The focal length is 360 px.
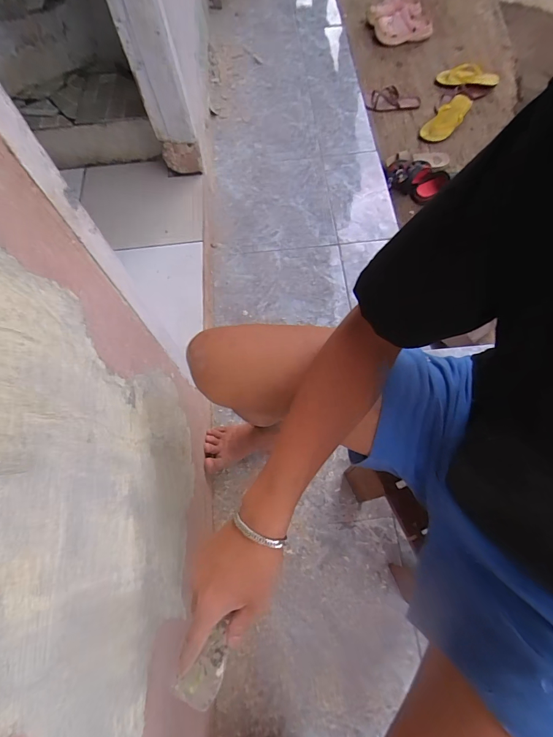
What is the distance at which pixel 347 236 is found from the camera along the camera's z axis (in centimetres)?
118.9

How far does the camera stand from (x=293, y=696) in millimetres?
715

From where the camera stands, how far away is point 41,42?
43.74 inches

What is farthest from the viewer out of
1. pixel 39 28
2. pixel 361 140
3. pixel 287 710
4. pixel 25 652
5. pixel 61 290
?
pixel 361 140

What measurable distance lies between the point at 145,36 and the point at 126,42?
0.05m

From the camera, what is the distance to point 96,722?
0.32 m

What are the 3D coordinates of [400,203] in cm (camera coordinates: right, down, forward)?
(46.9, -62.2, 137.6)

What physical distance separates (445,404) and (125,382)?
39.9 centimetres

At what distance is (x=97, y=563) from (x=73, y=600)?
4.2 cm

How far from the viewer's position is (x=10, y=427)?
25.1cm

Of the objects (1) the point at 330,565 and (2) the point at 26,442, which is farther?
(1) the point at 330,565

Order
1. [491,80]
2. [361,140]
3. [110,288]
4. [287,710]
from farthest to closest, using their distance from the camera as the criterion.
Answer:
[491,80] > [361,140] > [287,710] > [110,288]

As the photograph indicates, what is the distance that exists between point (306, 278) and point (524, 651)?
3.173 feet

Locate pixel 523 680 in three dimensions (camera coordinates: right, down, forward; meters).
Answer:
(0.228, 0.288, 0.336)

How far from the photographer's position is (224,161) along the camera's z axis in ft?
4.38

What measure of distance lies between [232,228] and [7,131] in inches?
37.87

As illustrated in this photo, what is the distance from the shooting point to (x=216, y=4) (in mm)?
1725

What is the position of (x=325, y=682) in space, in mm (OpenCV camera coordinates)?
(98, 623, 723)

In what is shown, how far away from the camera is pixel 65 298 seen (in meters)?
0.33

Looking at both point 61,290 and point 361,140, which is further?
point 361,140

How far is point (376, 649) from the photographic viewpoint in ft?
2.40

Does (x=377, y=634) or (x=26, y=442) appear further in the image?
(x=377, y=634)

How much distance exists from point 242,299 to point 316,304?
8.82 inches
